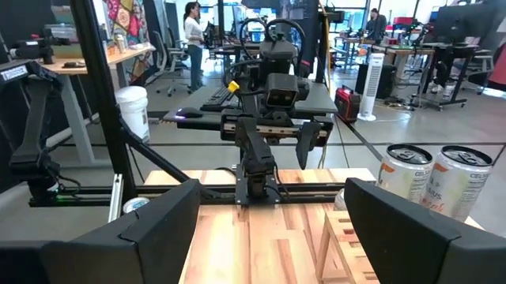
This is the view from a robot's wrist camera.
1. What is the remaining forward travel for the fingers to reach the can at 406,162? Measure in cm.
20.0
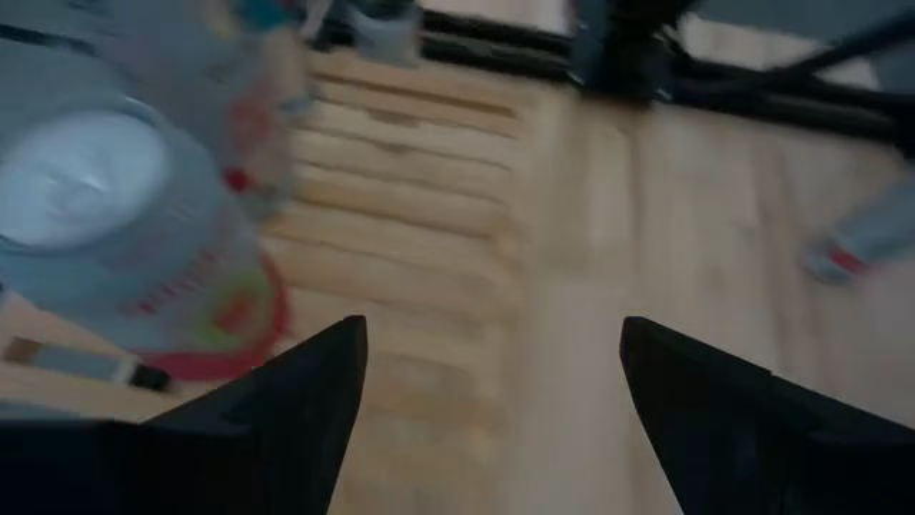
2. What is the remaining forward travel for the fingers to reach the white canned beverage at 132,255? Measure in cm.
1.9
